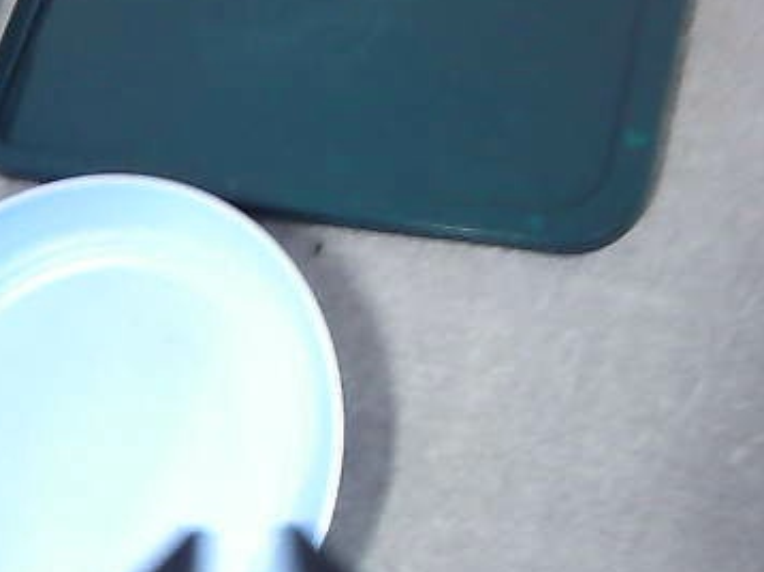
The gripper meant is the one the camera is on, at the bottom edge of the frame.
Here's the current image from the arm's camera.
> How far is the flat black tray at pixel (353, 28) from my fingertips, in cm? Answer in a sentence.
From the end effector fingertips to the flat black tray at pixel (353, 28) it is 28.3 centimetres.
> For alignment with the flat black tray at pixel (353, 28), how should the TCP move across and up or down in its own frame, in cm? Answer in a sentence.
The alignment correction needed for the flat black tray at pixel (353, 28) in gripper coordinates is 4.2 centimetres right and 4.4 centimetres up.
